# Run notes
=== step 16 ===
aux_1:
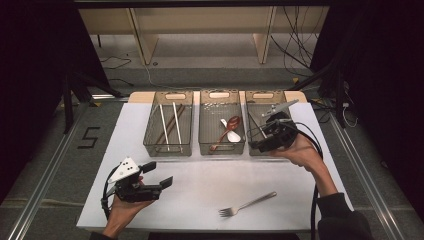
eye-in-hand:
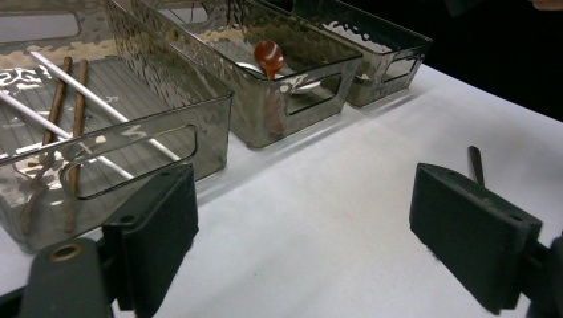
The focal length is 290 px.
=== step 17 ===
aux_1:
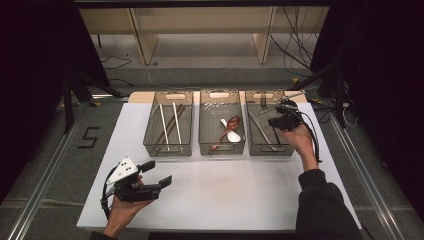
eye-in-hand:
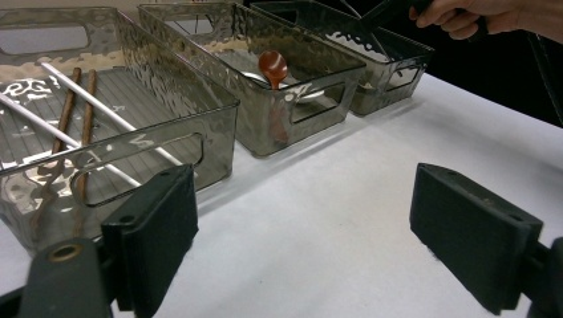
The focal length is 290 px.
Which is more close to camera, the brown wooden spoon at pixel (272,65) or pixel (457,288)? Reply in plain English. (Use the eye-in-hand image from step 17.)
Closer: pixel (457,288)

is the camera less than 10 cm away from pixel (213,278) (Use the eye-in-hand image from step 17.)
No.

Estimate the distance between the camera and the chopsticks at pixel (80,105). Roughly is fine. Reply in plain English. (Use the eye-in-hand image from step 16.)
28 cm.

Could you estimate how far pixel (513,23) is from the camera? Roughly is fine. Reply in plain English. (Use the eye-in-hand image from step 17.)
Estimated at 33 cm.

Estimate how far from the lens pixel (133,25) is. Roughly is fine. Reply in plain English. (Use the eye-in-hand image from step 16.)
30 cm, roughly.

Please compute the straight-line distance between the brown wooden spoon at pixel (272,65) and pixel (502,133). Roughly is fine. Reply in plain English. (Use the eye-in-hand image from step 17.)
Approximately 35 cm.

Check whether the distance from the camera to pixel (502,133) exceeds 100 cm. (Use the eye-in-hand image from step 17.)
No.

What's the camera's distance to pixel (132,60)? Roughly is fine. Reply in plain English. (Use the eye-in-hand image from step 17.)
Depth: 36 cm.

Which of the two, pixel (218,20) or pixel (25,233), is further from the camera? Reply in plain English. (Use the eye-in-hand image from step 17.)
The farther one is pixel (218,20).

